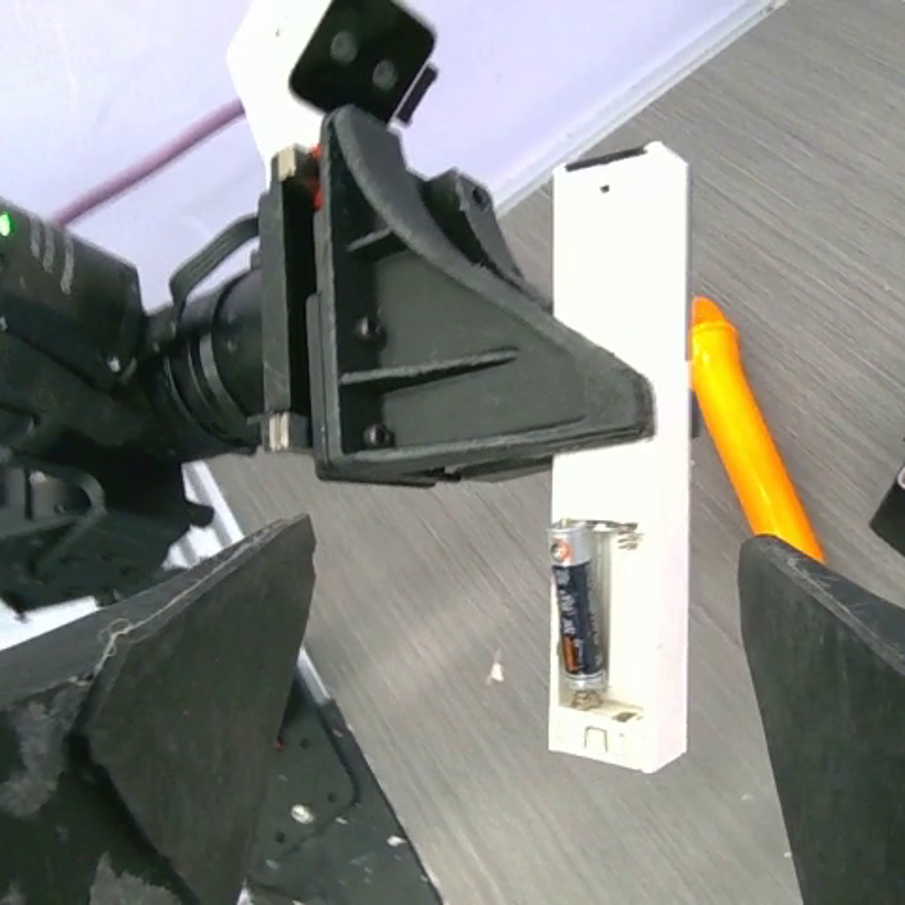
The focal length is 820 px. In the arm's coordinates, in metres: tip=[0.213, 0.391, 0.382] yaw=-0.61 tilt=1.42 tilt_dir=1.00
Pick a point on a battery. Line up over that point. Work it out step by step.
Battery: at (575, 545)
Where the gripper would land: (592, 639)
Gap right in the image ≈ 0.000 m
Gap up in the image ≈ 0.019 m
Image right, in the arm's axes = (cos(yaw), sin(yaw)) = (cos(-0.61), sin(-0.61)) = (0.820, -0.573)
Image up, in the arm's axes = (-sin(yaw), cos(yaw)) = (0.573, 0.820)
Move = gap right × image right + gap up × image up = 0.000 × (0.820, -0.573) + 0.019 × (0.573, 0.820) = (0.011, 0.016) m
Target = tip + move = (0.213, 0.391) + (0.011, 0.016) = (0.224, 0.407) m
Length of the move = √(0.011² + 0.016²) = 0.019 m
Lined up to begin with (within 0.02 m)? 0.019 < 0.02, so yes
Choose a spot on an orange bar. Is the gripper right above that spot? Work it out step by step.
Orange bar: at (730, 413)
Where the gripper would land: (592, 639)
Gap right in the image ≈ 0.037 m
Gap up in the image ≈ 0.223 m
Image right, in the arm's axes = (cos(yaw), sin(yaw)) = (cos(-0.61), sin(-0.61)) = (0.820, -0.573)
Image up, in the arm's axes = (-sin(yaw), cos(yaw)) = (0.573, 0.820)
Move = gap right × image right + gap up × image up = 0.037 × (0.820, -0.573) + 0.223 × (0.573, 0.820) = (0.158, 0.162) m
Target = tip + move = (0.213, 0.391) + (0.158, 0.162) = (0.371, 0.553) m
Length of the move = √(0.158² + 0.162²) = 0.226 m
Lined up (within 0.02 m)? 0.226 ≥ 0.02, so no
